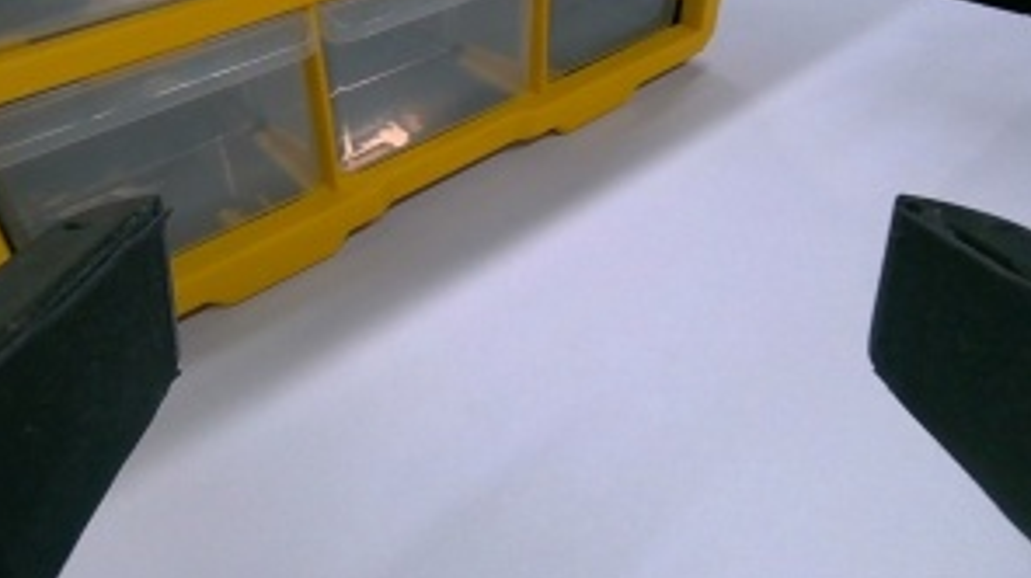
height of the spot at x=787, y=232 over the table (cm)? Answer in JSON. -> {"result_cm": 0.0}
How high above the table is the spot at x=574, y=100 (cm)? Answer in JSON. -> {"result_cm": 1.9}
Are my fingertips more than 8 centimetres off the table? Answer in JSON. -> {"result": true}
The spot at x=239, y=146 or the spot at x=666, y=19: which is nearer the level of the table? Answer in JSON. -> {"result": "spot at x=666, y=19"}
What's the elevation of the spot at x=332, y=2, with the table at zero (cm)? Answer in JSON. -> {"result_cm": 10.6}
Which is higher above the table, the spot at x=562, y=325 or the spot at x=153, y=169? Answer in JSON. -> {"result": "spot at x=153, y=169"}
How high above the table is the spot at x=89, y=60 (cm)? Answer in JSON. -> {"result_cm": 11.3}
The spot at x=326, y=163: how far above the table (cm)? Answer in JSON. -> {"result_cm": 3.9}
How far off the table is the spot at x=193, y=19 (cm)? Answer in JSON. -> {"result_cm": 11.5}
